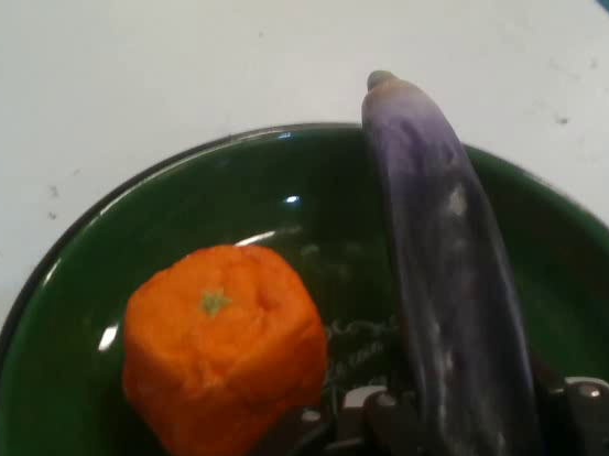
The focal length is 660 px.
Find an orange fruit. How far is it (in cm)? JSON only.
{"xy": [223, 353], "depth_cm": 18.5}
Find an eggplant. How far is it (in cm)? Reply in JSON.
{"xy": [448, 310], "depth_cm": 16.3}
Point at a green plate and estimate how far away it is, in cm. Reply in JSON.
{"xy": [602, 253], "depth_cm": 25.0}
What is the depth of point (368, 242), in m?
0.27
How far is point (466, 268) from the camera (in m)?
0.17
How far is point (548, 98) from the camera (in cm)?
35.6
